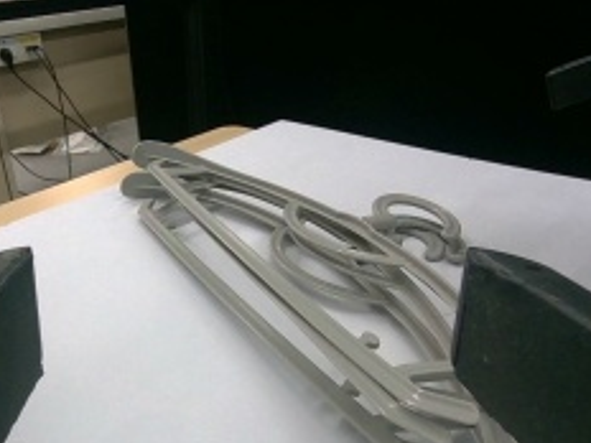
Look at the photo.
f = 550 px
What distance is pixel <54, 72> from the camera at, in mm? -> 1616 mm.
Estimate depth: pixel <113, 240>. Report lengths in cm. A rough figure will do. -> 44 cm.
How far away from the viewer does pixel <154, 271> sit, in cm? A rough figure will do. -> About 40 cm from the camera.
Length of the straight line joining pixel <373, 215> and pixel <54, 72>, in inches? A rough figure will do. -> approx 58 in
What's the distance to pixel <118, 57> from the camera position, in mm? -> Close to 1757 mm.
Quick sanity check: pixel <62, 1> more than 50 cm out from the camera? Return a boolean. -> true
